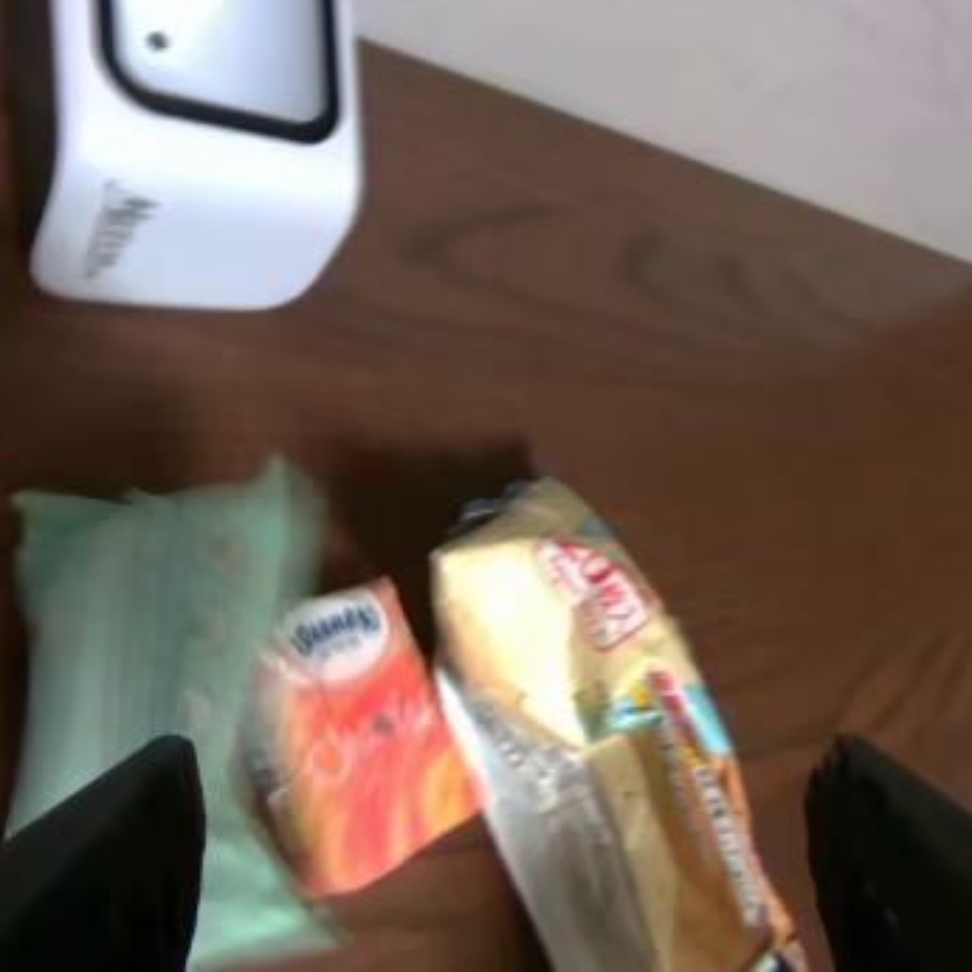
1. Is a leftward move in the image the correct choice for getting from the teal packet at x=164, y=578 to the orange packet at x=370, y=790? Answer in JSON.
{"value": "no"}
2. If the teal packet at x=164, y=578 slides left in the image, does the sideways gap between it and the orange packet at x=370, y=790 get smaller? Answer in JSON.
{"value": "no"}
